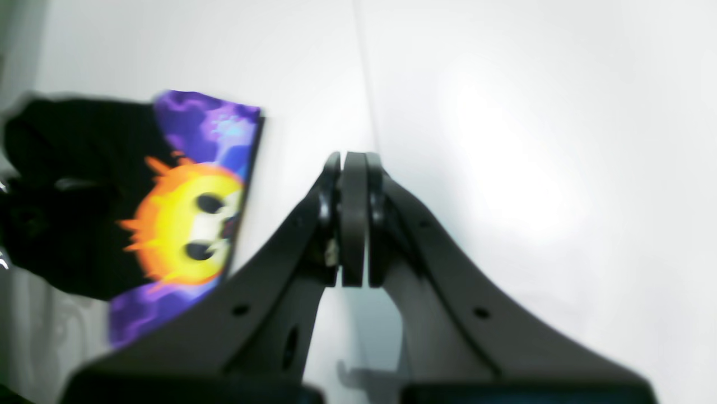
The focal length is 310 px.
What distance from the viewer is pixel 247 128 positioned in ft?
0.820

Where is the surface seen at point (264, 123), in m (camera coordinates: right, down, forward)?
(-0.081, -0.068, 0.262)

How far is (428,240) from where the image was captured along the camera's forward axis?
0.254ft

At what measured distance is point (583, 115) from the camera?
18.2 cm

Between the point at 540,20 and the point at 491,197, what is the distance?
11.6 centimetres

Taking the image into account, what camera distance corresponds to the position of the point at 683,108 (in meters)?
0.165

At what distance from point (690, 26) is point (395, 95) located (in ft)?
0.556

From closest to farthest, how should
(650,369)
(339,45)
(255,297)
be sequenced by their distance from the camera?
1. (255,297)
2. (650,369)
3. (339,45)

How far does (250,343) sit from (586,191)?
199 millimetres

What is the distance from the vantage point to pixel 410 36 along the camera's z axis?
0.222 metres

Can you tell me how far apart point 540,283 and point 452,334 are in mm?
156

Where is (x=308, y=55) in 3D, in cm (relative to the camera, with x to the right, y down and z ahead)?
(-4.1, -12.0, 25.1)

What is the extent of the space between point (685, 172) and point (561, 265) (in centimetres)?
8.0

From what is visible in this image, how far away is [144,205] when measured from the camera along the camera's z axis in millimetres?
257

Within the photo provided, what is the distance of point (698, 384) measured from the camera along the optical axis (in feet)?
0.505

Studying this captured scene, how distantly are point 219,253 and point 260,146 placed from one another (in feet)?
0.309

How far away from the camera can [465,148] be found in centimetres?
20.4

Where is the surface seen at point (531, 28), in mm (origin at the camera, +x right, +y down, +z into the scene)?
(110, -111, 195)

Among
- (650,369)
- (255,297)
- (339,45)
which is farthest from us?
(339,45)

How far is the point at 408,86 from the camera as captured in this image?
22.0cm

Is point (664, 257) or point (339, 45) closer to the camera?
point (664, 257)

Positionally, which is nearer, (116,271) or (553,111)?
(553,111)

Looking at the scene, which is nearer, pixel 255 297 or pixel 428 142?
pixel 255 297
